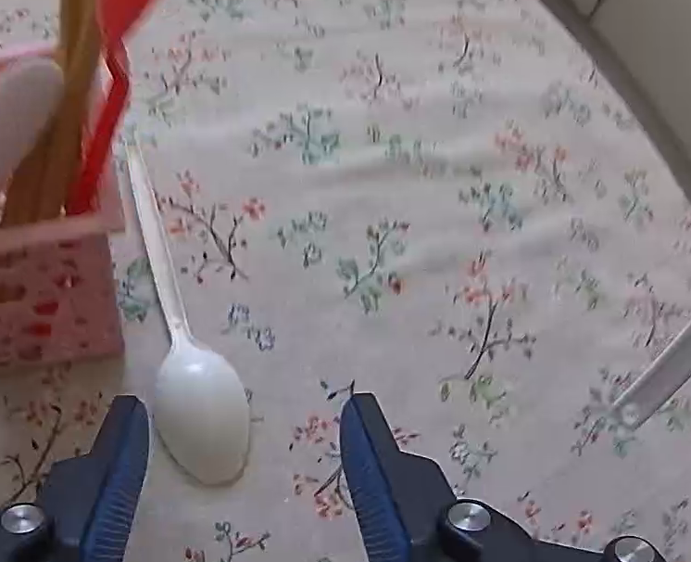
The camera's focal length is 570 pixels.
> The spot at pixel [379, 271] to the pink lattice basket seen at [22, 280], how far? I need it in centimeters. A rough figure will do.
16cm
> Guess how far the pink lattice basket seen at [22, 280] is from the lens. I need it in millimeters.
140mm
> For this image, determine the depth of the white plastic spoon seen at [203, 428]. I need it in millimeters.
204mm
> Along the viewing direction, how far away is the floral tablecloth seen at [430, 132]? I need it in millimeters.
317mm
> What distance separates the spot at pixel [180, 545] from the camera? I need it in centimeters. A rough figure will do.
19cm
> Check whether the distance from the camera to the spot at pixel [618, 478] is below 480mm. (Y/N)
Y
